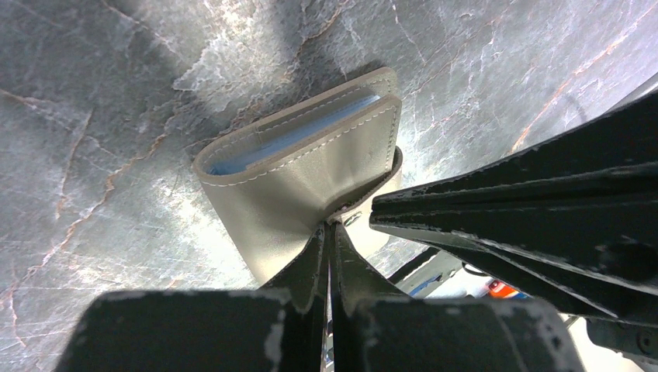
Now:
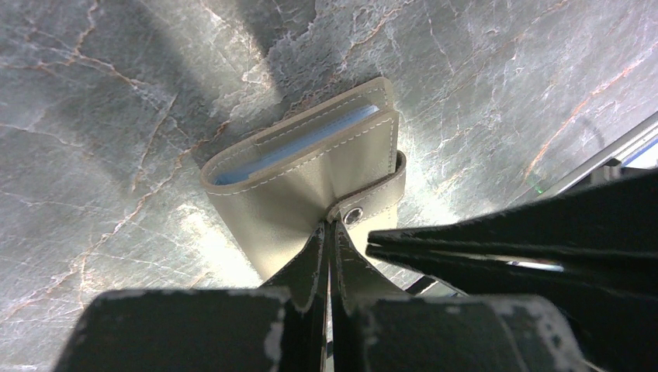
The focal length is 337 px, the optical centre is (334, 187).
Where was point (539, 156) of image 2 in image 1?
[520, 140]
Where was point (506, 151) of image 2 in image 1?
[486, 138]
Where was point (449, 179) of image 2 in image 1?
[426, 171]
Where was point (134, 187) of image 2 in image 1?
[59, 215]
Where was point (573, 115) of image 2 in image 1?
[555, 96]
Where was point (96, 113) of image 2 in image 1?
out of view
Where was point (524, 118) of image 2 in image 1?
[504, 104]
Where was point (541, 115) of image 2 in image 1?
[521, 99]
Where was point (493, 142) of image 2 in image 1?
[471, 131]
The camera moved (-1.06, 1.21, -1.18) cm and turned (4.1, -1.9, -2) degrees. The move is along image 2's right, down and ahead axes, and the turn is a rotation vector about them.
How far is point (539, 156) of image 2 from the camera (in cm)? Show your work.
Same point in image 1: (520, 140)
Lens distortion: small
Without the rotation = (520, 140) rotated by (-4.1, 1.9, 2) degrees = (535, 170)
Shift in y = 170 - 156 = 14 px
Pixels from centre = 170 - 187 = -17 px
Depth = (focal length * move down - pixels from centre * move ahead) / shift = (337 * 1.21 - (-17) * (-1.18)) / 14 = (407.77 - 20.06) / 14 = 387.71 / 14 = 27.7 cm
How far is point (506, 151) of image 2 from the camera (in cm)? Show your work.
Same point in image 1: (486, 138)
Lens distortion: small
Without the rotation = (486, 138) rotated by (-4.1, 1.9, 2) degrees = (500, 167)
Shift in y = 167 - 151 = 16 px
Pixels from centre = 167 - 187 = -20 px
Depth = (focal length * move down - pixels from centre * move ahead) / shift = (337 * 1.21 - (-20) * (-1.18)) / 16 = (407.77 - 23.6) / 16 = 384.17 / 16 = 24.0 cm
